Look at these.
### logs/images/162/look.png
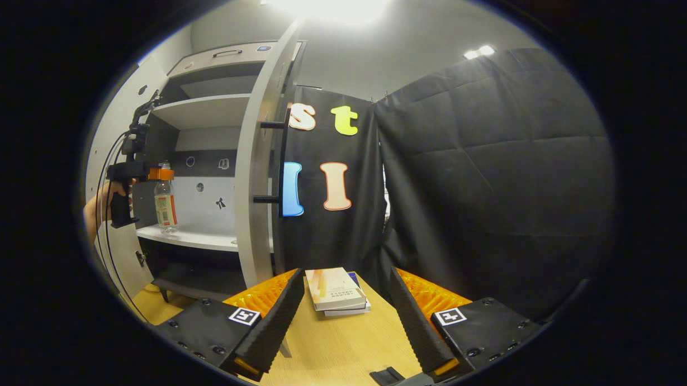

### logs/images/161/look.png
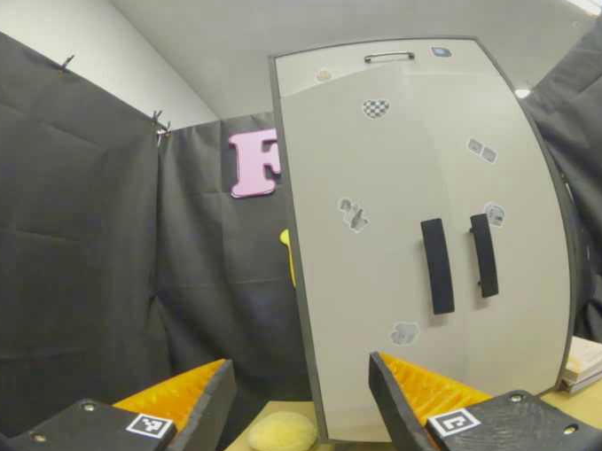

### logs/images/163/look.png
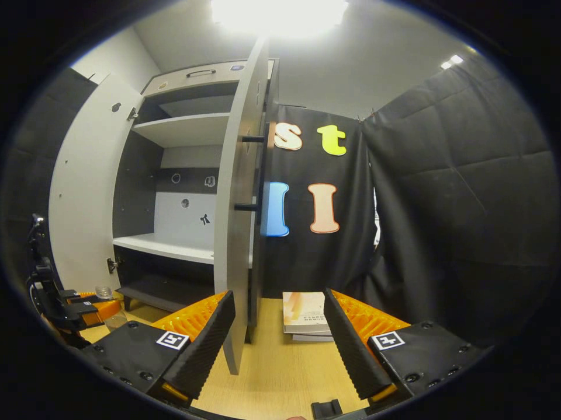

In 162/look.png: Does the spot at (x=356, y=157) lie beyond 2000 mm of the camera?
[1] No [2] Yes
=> [1]
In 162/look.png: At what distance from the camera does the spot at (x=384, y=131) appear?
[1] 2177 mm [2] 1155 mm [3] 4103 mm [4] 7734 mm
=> [2]
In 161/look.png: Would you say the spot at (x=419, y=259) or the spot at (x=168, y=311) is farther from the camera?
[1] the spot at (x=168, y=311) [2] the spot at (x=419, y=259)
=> [1]
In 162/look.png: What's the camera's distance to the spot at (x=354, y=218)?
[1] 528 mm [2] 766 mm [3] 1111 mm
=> [3]
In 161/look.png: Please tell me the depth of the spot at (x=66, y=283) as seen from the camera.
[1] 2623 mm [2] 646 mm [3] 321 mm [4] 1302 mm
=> [2]
